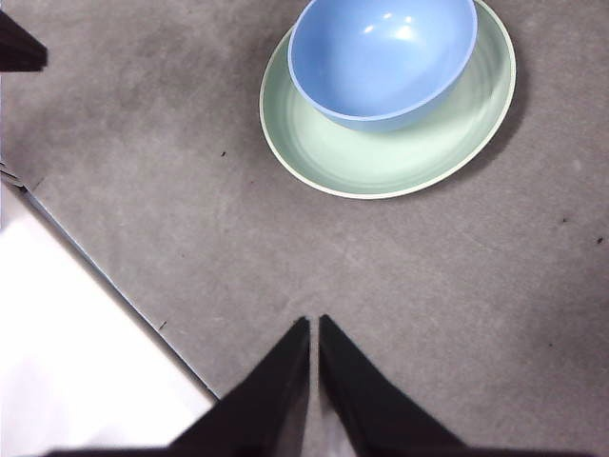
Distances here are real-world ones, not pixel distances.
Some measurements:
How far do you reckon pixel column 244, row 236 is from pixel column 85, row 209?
Approx. 17.1 cm.
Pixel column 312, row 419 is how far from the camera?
Approx. 30.2 cm.
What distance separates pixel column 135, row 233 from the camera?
Approx. 39.0 cm.
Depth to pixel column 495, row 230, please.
Approx. 30.3 cm.
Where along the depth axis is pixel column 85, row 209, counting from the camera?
Approx. 41.4 cm.
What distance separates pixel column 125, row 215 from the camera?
Approx. 39.9 cm.
